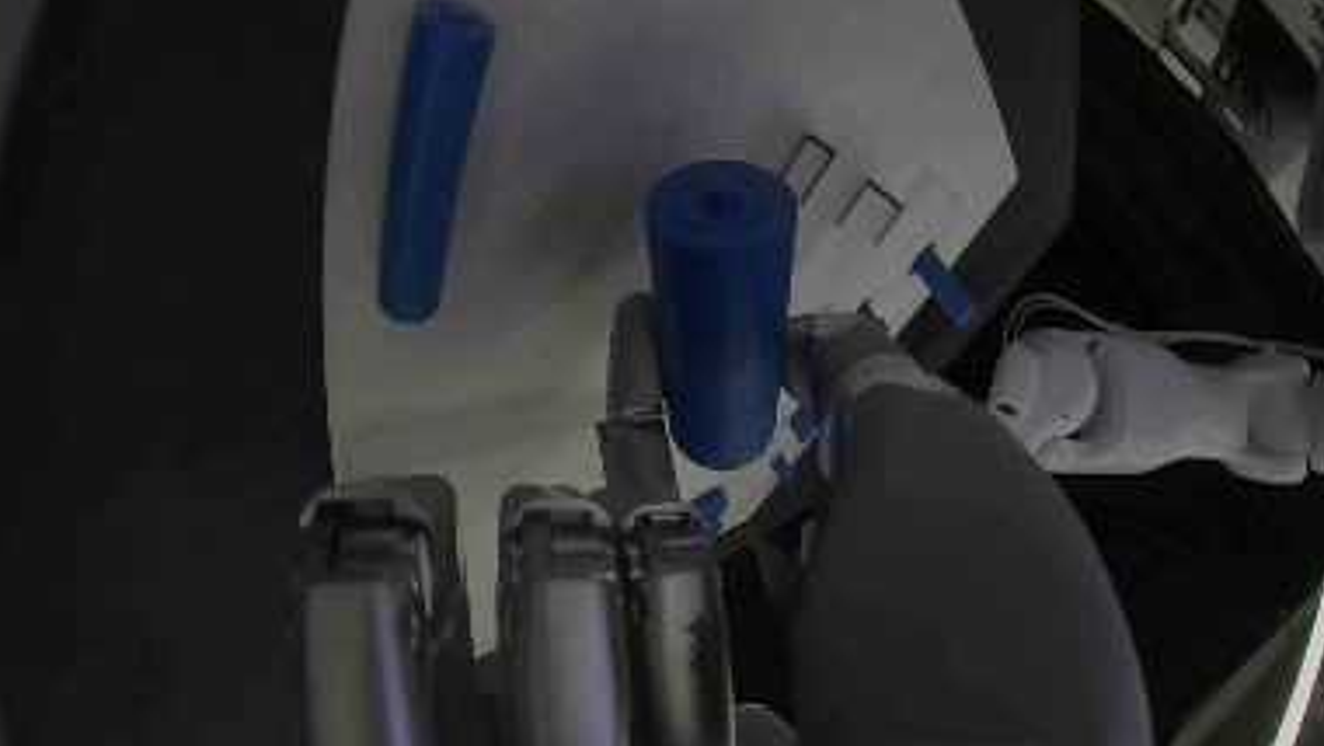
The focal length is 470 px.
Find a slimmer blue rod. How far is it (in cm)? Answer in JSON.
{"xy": [430, 155], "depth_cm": 6.5}
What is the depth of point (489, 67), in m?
0.07
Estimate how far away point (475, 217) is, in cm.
9.4
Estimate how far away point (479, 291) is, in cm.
10.8
